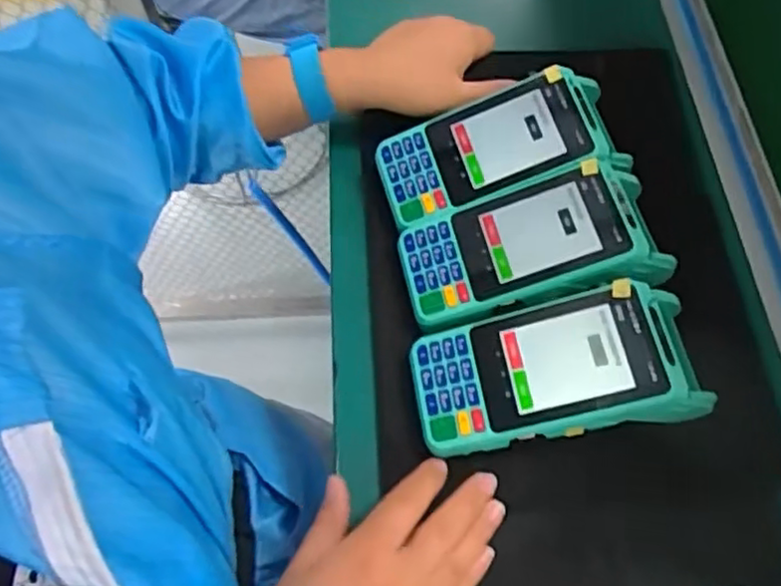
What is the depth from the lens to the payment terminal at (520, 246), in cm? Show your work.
Edge pixels: (401, 267), (642, 219)
Real size parallel to the image plane ≈ 16.0 cm
Size in pixels = √((642 − 401)² + (267 − 219)²) = 246 px
Focal length ≈ 670 px
Distance from the camera = focal length × real size / size in pixels = 670 × 16.0 / 246 = 43.6 cm
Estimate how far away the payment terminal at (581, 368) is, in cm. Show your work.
Edge pixels: (416, 397), (683, 343)
Real size parallel to the image plane ≈ 16.0 cm
Size in pixels = √((683 − 416)² + (397 − 343)²) = 272 px
Distance from the camera = focal length × real size / size in pixels = 670 × 16.0 / 272 = 39.4 cm
